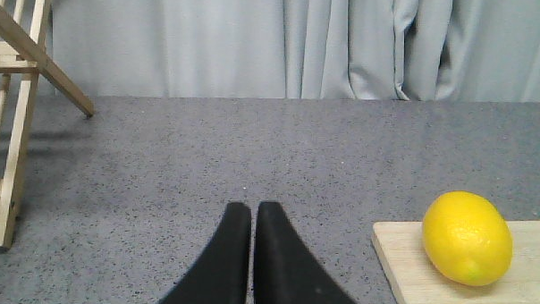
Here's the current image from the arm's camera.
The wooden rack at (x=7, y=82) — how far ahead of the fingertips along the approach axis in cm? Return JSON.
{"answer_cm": 36.1}
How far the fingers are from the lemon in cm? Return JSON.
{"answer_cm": 29.0}
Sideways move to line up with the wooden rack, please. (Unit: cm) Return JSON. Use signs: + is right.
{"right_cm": -25.8}
